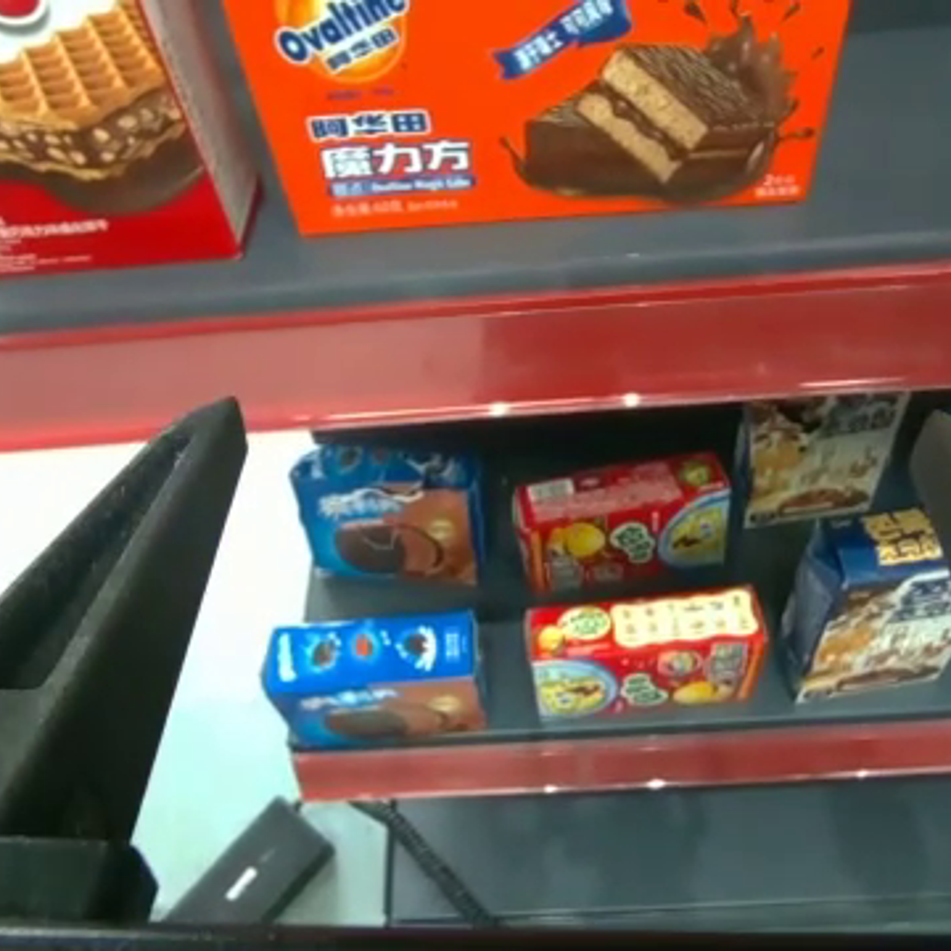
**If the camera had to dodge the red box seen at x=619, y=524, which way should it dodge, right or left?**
left

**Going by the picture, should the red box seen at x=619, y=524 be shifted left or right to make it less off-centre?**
left

